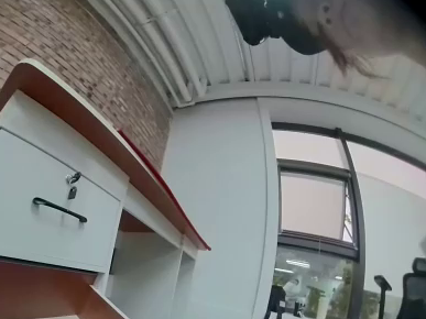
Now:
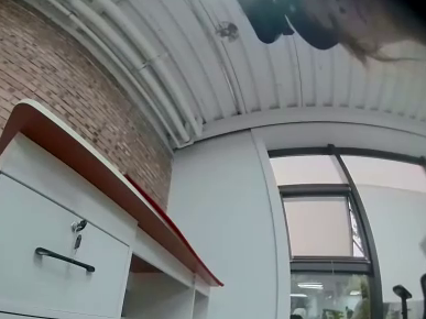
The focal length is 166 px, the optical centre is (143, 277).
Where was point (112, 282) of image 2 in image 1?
[103, 233]
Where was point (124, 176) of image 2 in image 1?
[119, 133]
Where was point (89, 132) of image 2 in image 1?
[84, 86]
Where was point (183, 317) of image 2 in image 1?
[168, 277]
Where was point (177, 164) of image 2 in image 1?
[176, 123]
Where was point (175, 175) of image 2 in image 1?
[173, 134]
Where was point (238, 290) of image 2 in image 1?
[224, 255]
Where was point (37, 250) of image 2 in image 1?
[35, 199]
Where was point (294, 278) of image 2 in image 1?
[282, 253]
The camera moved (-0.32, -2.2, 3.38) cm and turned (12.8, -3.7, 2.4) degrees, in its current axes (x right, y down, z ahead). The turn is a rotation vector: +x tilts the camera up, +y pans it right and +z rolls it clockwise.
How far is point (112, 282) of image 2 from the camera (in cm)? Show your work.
Same point in image 1: (103, 233)
Lens distortion: small
Corrected for the turn = (103, 233) rotated by (-12.8, 3.7, -2.4) degrees = (114, 273)
Parallax in y = 273 - 282 = -9 px, too small to triangulate
Depth by eye ~ 36.5 cm
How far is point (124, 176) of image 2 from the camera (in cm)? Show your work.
Same point in image 1: (119, 133)
Lens distortion: too large to triangulate
Depth by eye ~ 29.7 cm
